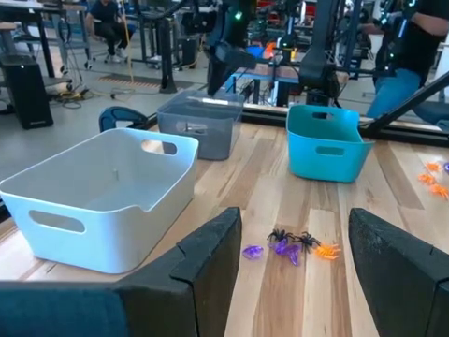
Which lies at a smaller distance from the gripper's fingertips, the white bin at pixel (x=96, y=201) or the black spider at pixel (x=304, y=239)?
the black spider
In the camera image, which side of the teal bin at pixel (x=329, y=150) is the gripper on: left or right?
left
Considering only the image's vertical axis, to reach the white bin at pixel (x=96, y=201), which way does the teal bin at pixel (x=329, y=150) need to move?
down
